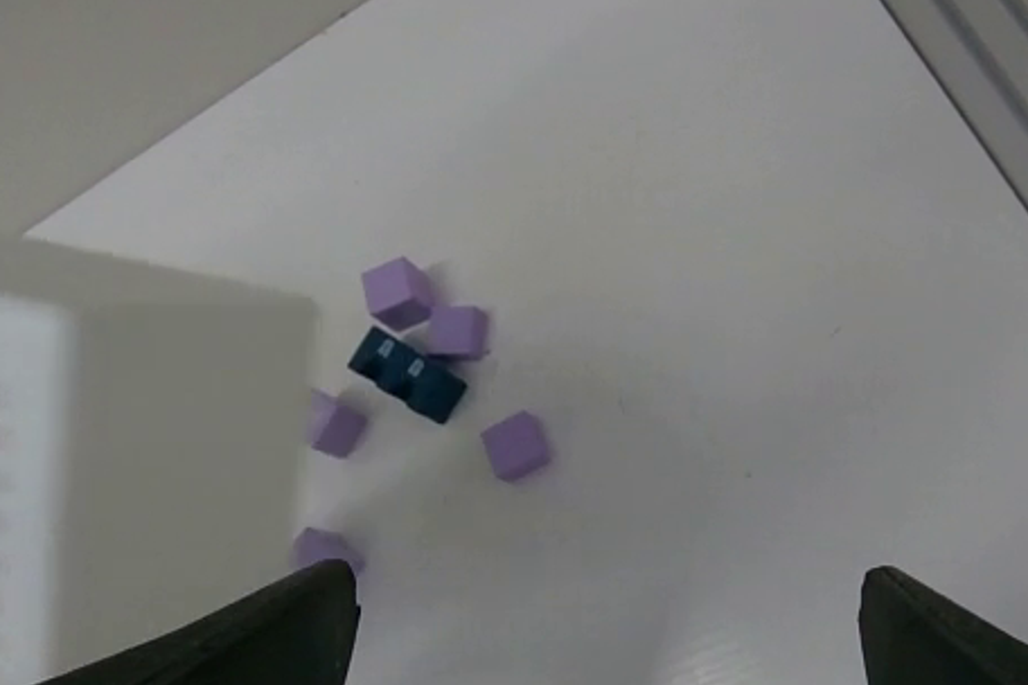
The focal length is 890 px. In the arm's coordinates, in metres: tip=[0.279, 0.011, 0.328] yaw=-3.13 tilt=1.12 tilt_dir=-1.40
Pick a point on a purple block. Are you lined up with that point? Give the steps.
Purple block: at (461, 325)
Spot straight below the gripper: (826, 645)
Offset right in the image ~ -0.200 m
Offset up in the image ~ 0.184 m
Image right, in the arm's axes = (cos(yaw), sin(yaw)) = (cos(-3.13), sin(-3.13)) = (-1.000, -0.012)
Image up, in the arm's axes = (-sin(yaw), cos(yaw)) = (0.012, -1.000)
Move = offset right * image right + offset up * image up = -0.200 * (-1.000, -0.012) + 0.184 * (0.012, -1.000) = (0.202, -0.182) m
Target = tip + move = (0.279, 0.011) + (0.202, -0.182) = (0.481, -0.171) m
Distance to move = sqrt(0.202**2 + (-0.182)**2) = 0.272 m
Lined up (within 0.02 m)? 0.272 >= 0.02, so no
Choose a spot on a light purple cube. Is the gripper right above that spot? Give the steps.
Light purple cube: at (334, 422)
Spot straight below the gripper: (826, 645)
Offset right in the image ~ -0.274 m
Offset up in the image ~ 0.129 m
Image right, in the arm's axes = (cos(yaw), sin(yaw)) = (cos(-3.13), sin(-3.13)) = (-1.000, -0.012)
Image up, in the arm's axes = (-sin(yaw), cos(yaw)) = (0.012, -1.000)
Move = offset right * image right + offset up * image up = -0.274 * (-1.000, -0.012) + 0.129 * (0.012, -1.000) = (0.276, -0.126) m
Target = tip + move = (0.279, 0.011) + (0.276, -0.126) = (0.555, -0.115) m
Distance to move = sqrt(0.276**2 + (-0.126)**2) = 0.303 m
Lined up (within 0.02 m)? 0.303 >= 0.02, so no
